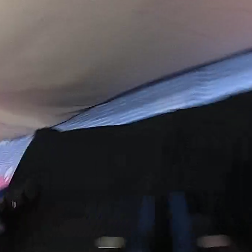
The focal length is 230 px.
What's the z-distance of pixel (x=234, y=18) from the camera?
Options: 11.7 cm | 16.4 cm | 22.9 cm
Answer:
16.4 cm
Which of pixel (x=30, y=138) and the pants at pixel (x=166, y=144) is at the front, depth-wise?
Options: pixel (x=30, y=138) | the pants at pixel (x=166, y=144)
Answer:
the pants at pixel (x=166, y=144)
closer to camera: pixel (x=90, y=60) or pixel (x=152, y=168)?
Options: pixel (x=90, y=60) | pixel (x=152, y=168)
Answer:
pixel (x=152, y=168)
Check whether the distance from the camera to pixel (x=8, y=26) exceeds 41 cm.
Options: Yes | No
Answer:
No
